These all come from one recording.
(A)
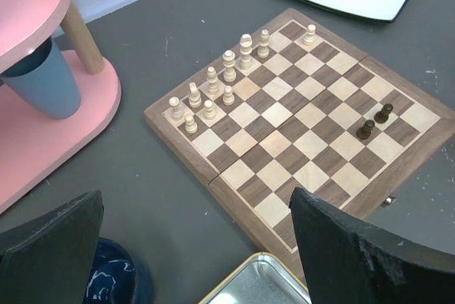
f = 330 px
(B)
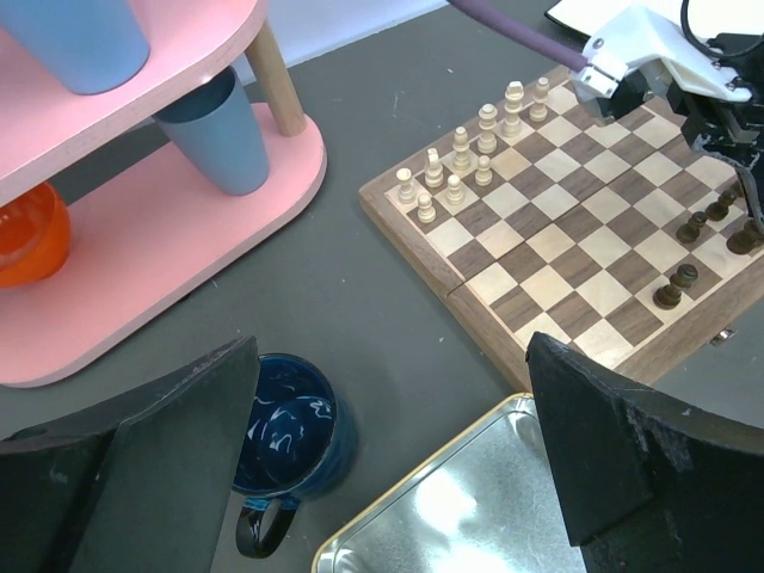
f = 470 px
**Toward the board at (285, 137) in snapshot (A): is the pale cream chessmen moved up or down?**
down

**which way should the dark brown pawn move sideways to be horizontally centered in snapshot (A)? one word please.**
left

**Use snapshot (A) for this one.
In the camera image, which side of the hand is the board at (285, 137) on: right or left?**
right

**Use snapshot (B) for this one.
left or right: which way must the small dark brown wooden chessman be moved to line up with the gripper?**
left

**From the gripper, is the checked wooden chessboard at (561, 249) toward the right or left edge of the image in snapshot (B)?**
right

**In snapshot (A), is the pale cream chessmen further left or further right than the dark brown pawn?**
left

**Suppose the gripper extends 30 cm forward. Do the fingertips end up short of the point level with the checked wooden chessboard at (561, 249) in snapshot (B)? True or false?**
false

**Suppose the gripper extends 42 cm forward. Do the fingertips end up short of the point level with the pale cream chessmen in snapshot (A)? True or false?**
false

